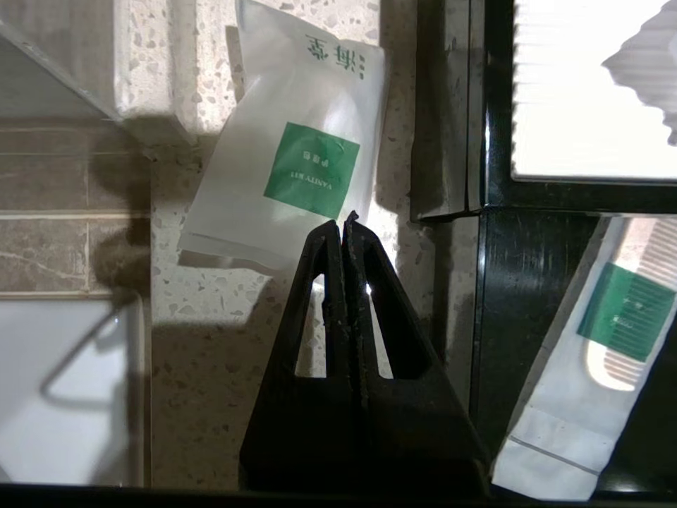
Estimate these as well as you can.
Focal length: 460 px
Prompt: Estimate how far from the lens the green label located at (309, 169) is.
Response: about 16.5cm

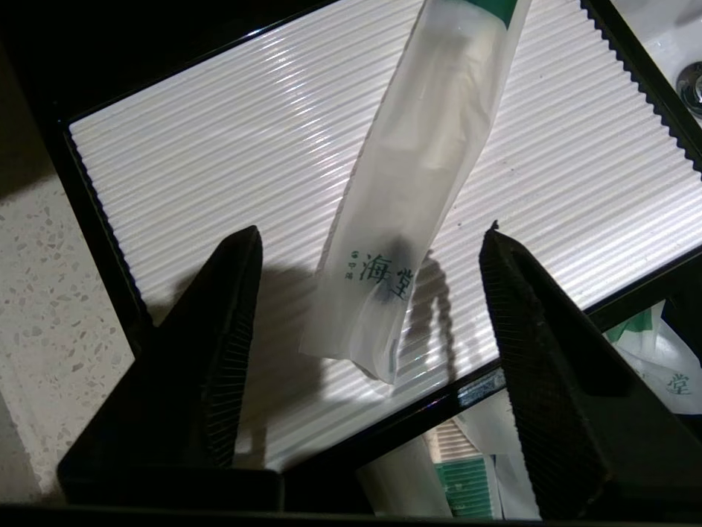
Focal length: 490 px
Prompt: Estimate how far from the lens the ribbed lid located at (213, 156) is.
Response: about 18.7cm

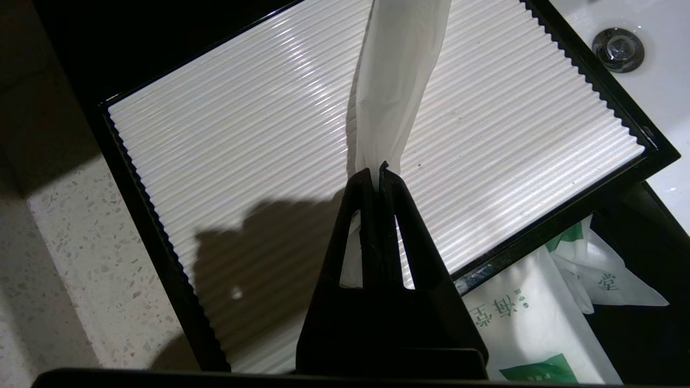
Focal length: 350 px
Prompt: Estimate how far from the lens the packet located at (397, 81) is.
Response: about 15.5cm

